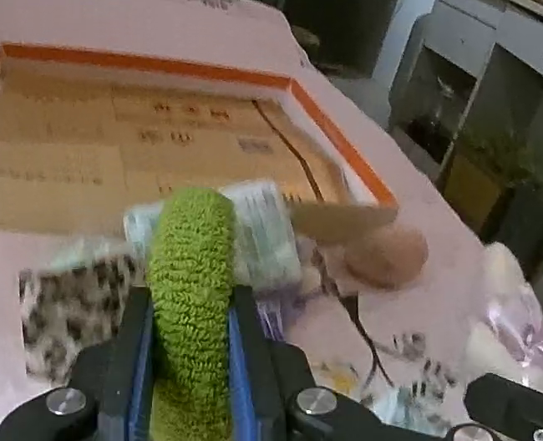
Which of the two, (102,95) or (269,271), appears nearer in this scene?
(269,271)

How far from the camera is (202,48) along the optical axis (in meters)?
0.634

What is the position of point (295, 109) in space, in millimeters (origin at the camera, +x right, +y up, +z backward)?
(25, 111, -511)

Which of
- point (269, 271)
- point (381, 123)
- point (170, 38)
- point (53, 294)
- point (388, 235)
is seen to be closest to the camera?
point (53, 294)

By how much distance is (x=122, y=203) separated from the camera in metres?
0.285

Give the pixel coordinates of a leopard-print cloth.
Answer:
[74,321]

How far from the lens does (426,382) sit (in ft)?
0.912

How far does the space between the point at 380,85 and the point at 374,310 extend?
256.5 centimetres

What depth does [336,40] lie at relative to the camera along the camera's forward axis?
8.399 feet

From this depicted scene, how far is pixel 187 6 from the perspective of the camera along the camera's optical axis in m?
0.779

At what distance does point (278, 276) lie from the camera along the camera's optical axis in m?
0.246

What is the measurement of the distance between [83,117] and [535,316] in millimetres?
351

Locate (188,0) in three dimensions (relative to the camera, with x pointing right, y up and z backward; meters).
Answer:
(-0.136, 0.378, -0.815)

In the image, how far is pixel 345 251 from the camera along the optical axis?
1.131ft

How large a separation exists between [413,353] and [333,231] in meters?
0.103

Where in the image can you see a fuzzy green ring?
[194,303]

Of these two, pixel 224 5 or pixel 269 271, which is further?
pixel 224 5

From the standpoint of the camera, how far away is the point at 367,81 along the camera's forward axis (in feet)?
8.872

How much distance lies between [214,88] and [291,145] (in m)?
0.115
